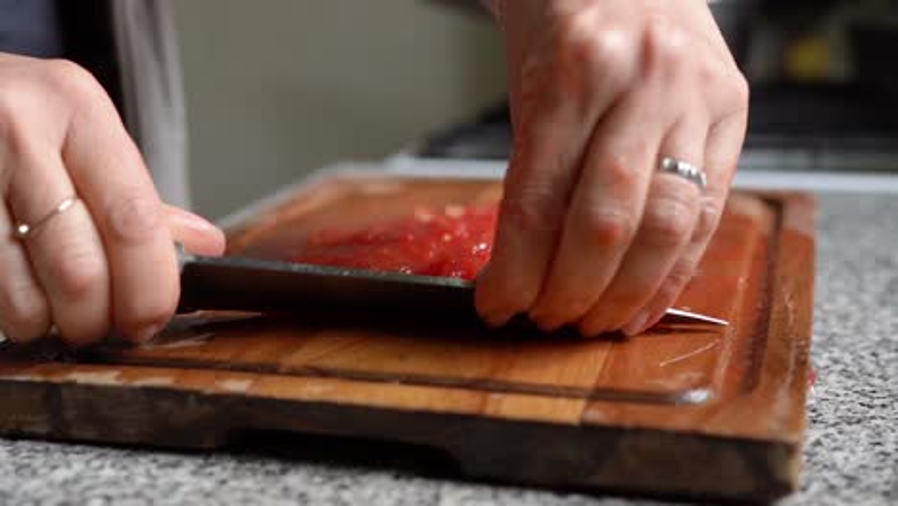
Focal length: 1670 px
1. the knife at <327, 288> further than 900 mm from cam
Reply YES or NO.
NO
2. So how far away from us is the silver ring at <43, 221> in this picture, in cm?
48.2 cm
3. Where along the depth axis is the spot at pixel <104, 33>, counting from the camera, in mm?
699 mm
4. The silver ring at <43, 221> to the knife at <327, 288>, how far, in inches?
3.6 in
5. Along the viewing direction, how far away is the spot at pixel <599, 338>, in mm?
515 mm
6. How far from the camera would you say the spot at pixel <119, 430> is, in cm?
48.7 cm
